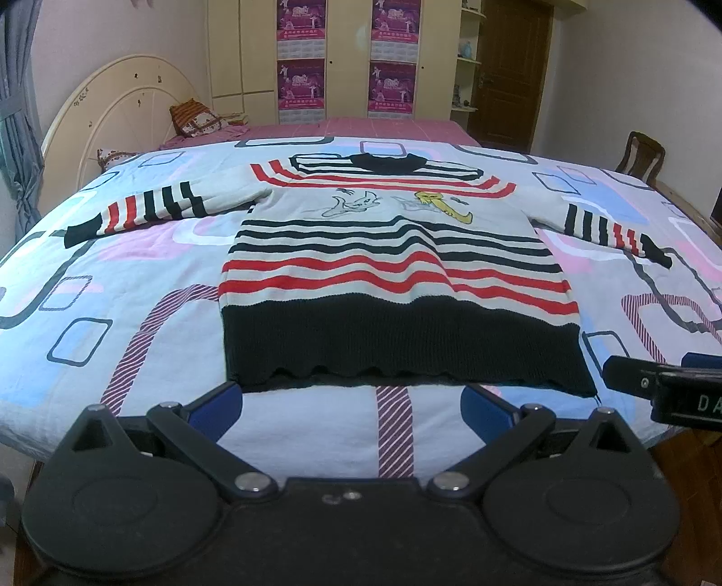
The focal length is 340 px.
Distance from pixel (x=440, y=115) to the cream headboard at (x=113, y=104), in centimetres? 246.6cm.
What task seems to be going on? Probably folding a sweater.
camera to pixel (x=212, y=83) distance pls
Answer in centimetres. 210.1cm.
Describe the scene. A striped sweater lies spread flat on a bed with a patterned cover, with its sleeves stretched out to both sides. Behind it are a curved cream headboard, pale cupboards with pink posters, shelves and a brown door. Black gripper parts with blue pads are in the foreground.
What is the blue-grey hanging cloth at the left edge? It is a curtain.
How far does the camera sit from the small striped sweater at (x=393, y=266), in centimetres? 34.9cm.
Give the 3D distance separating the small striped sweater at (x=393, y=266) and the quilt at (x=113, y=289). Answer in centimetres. 32.3cm.
